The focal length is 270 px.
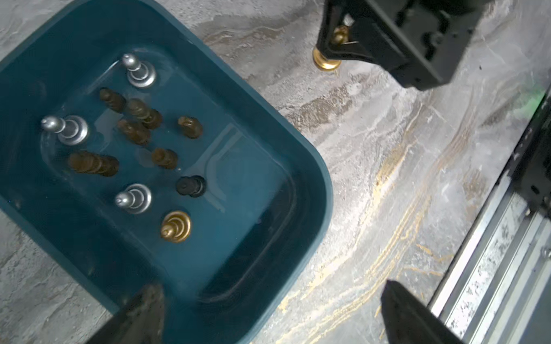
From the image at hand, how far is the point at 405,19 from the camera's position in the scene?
116 mm

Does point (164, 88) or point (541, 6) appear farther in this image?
point (541, 6)

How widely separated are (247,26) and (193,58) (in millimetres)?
82

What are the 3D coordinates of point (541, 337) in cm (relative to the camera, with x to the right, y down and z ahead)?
(25.7, 14.9, 27.9)

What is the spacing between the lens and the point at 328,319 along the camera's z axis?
0.259 m

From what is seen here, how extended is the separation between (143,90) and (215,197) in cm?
11.4

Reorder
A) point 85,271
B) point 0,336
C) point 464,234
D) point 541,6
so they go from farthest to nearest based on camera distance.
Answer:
1. point 541,6
2. point 464,234
3. point 0,336
4. point 85,271

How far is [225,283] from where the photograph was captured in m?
0.245

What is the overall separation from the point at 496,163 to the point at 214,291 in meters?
0.311

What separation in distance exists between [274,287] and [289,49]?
8.15 inches

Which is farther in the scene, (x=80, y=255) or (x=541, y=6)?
(x=541, y=6)

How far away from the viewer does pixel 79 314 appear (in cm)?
23.3

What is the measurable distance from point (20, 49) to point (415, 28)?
0.246 metres

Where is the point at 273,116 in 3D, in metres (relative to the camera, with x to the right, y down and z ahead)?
(-0.002, -0.039, 0.197)

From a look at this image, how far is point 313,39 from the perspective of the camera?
27.3 cm

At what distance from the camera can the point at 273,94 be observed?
0.870 ft

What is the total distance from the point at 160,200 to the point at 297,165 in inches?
4.86

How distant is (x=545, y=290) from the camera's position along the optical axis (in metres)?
0.283

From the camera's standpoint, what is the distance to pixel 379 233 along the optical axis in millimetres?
270

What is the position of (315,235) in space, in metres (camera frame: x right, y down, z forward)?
(0.028, 0.041, 0.198)

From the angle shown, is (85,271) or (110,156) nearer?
(85,271)

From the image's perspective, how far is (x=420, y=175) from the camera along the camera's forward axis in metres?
0.280

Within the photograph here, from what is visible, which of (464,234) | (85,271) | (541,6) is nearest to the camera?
(85,271)
